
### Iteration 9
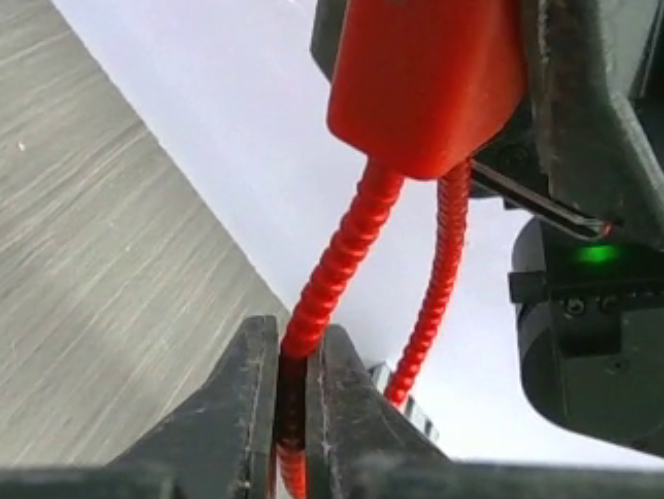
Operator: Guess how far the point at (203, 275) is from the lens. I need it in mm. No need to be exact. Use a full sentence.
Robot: In camera coordinates, the point at (203, 275) has a depth of 577 millimetres.

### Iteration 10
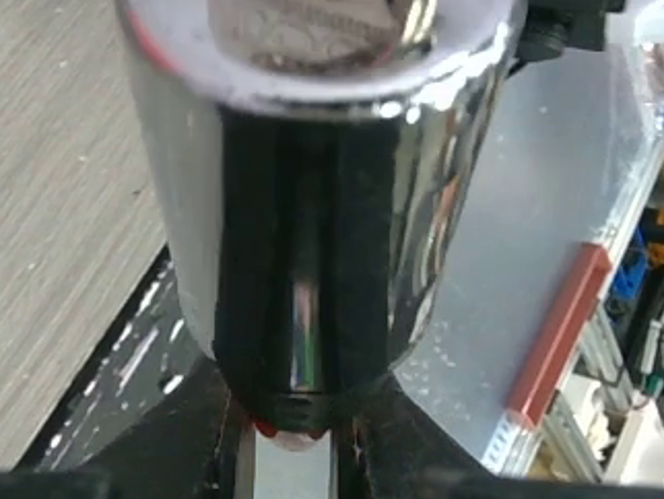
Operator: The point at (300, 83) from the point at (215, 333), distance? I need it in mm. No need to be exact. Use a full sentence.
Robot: As the crow flies, the point at (300, 83) to the point at (215, 333) is 40 millimetres.
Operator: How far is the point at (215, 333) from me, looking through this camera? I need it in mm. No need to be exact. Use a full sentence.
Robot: The camera is separated from the point at (215, 333) by 96 millimetres.
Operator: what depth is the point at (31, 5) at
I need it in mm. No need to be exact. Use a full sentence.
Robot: The estimated depth of the point at (31, 5) from the camera is 341 millimetres.
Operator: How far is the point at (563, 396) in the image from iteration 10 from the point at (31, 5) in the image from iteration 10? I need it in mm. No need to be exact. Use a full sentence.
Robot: From the point at (563, 396) in the image from iteration 10 to the point at (31, 5) in the image from iteration 10 it is 731 millimetres.
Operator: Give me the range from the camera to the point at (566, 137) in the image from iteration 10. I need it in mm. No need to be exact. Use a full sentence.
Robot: The distance from the camera to the point at (566, 137) in the image from iteration 10 comes out to 797 millimetres.
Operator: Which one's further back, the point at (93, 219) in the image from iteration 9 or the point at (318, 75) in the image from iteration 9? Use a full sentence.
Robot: Of the point at (93, 219) in the image from iteration 9 and the point at (318, 75) in the image from iteration 9, the one sitting further away is the point at (318, 75) in the image from iteration 9.
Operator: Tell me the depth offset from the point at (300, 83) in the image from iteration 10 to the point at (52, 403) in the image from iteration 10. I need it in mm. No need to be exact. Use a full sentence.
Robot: Measured from the camera, the point at (52, 403) in the image from iteration 10 sits behind the point at (300, 83) in the image from iteration 10 by 325 millimetres.
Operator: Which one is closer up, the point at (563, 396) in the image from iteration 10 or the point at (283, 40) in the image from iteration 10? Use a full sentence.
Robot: Of the point at (563, 396) in the image from iteration 10 and the point at (283, 40) in the image from iteration 10, the lower depth value goes to the point at (283, 40) in the image from iteration 10.
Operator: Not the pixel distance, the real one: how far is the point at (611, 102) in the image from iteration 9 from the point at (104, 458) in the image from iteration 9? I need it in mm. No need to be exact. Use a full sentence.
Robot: The distance from the point at (611, 102) in the image from iteration 9 to the point at (104, 458) in the image from iteration 9 is 394 millimetres.
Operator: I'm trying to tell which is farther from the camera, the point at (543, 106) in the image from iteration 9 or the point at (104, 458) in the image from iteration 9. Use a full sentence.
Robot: Seen from the camera, of the point at (543, 106) in the image from iteration 9 and the point at (104, 458) in the image from iteration 9 the further one is the point at (104, 458) in the image from iteration 9.
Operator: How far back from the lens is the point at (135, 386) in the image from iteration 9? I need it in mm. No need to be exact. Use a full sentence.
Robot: The distance from the camera to the point at (135, 386) in the image from iteration 9 comes out to 471 millimetres.
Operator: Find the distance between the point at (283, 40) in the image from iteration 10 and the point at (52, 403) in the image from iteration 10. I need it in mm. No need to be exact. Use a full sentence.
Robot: The Euclidean distance from the point at (283, 40) in the image from iteration 10 to the point at (52, 403) in the image from iteration 10 measures 362 millimetres.
